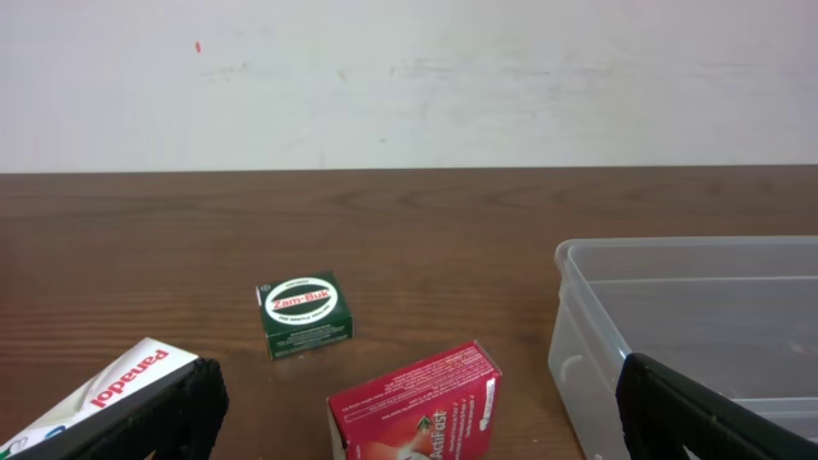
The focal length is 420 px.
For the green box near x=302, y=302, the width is 0.064m.
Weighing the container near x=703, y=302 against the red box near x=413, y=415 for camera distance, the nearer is the red box.
